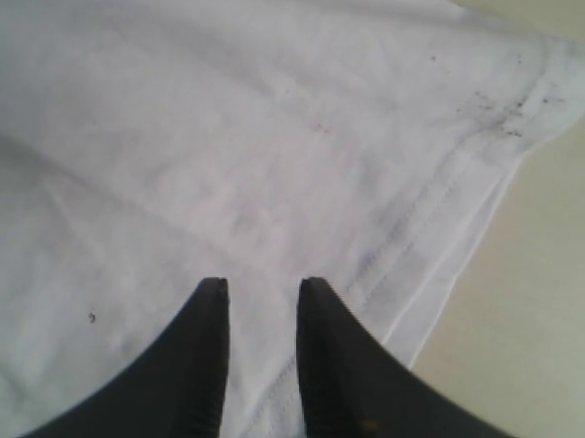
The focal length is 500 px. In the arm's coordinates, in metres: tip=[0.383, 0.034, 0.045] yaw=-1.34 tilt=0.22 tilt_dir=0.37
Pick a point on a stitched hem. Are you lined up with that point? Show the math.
Stitched hem: pixel (415, 228)
Going straight down, the gripper lands at: (263, 240)
Gap right in the image ≈ 0.055 m
Gap up in the image ≈ 0.007 m
Image right, in the arm's axes = (cos(yaw), sin(yaw)) = (cos(-1.34), sin(-1.34)) = (0.229, -0.973)
Image up, in the arm's axes = (-sin(yaw), cos(yaw)) = (0.973, 0.229)
Move = gap right × image right + gap up × image up = 0.055 × (0.229, -0.973) + 0.007 × (0.973, 0.229) = (0.019, -0.052) m
Goal = tip + move = (0.383, 0.034) + (0.019, -0.052) = (0.402, -0.018) m
Distance to move = √(0.019² + (-0.052)²) = 0.055 m
Lined up (within 0.02 m)? 0.055 ≥ 0.02, so no
